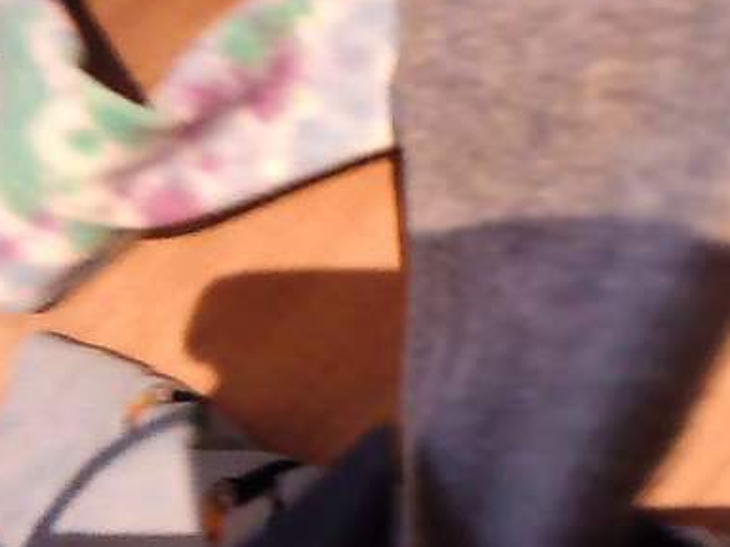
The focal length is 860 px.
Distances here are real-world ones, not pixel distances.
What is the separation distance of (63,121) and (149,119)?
0.063ft

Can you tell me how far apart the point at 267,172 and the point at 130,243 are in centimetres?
5.4

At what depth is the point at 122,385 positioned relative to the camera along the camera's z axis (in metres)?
0.24

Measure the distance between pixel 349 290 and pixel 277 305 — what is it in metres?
0.02

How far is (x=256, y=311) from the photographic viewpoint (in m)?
0.26

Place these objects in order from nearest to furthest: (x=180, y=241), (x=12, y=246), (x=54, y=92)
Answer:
(x=54, y=92) → (x=12, y=246) → (x=180, y=241)

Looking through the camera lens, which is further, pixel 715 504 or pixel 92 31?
pixel 92 31

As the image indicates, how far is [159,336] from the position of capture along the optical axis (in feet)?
0.84

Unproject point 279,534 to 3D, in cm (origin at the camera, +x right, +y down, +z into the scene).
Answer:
(-1.0, 2.9, 9.8)

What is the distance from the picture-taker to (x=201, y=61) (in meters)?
0.23

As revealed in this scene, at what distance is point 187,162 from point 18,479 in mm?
95

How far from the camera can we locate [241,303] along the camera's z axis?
25.9 centimetres

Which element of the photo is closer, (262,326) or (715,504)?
(715,504)

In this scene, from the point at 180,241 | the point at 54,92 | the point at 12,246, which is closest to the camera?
the point at 54,92

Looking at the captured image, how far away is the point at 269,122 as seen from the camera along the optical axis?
0.25 m

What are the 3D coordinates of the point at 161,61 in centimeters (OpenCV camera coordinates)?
(-6.8, -7.1, 29.3)

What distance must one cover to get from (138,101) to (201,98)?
7.5 cm

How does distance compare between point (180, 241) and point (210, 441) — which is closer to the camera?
point (210, 441)

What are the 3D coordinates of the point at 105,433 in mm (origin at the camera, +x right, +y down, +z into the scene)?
(-67, 42, 232)

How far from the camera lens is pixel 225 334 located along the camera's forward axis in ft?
0.84

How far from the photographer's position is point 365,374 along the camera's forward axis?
24.9cm

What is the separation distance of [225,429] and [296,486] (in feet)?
0.09

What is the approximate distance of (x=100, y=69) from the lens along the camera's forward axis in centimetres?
29.3
